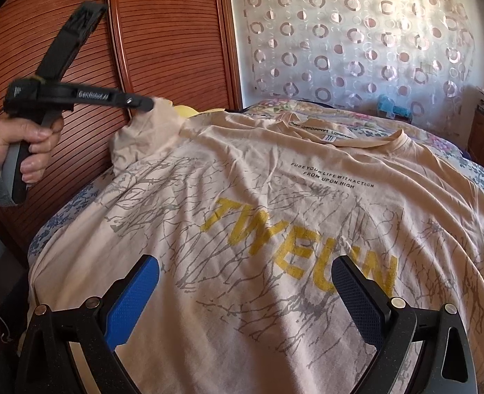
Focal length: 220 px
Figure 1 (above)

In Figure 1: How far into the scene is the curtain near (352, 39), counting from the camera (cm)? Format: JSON {"answer_cm": 128.4}
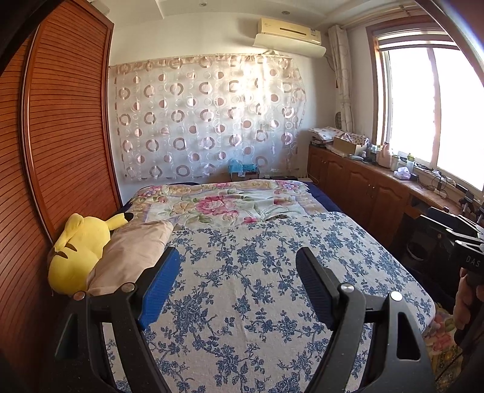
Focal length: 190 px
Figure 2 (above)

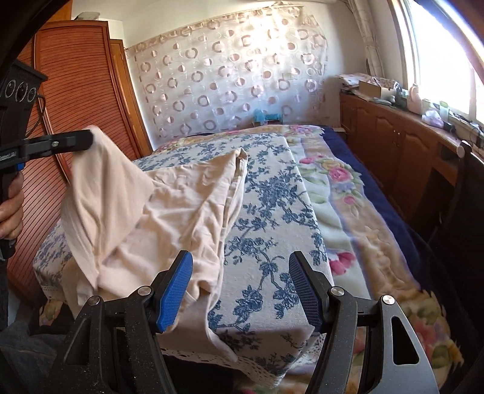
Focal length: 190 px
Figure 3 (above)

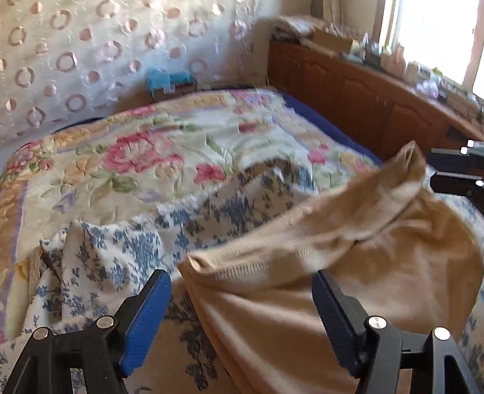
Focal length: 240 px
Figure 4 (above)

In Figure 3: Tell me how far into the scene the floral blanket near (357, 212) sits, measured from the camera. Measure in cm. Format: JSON {"answer_cm": 56.0}
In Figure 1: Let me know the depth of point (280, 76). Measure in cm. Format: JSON {"answer_cm": 188.2}
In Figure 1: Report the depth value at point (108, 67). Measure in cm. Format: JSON {"answer_cm": 64.8}
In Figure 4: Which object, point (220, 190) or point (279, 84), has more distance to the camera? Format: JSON {"answer": "point (279, 84)"}
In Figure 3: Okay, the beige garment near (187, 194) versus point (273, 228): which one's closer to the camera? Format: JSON {"answer": "point (273, 228)"}
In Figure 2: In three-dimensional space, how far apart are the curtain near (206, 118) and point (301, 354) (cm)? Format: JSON {"answer_cm": 205.4}
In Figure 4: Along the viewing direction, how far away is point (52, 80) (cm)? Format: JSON {"answer_cm": 108.1}
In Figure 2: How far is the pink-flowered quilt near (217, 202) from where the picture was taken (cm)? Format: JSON {"answer_cm": 122.0}
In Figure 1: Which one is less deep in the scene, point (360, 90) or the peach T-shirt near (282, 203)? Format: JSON {"answer": "peach T-shirt near (282, 203)"}
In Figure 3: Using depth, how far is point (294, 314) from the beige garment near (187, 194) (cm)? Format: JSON {"answer_cm": 23.2}
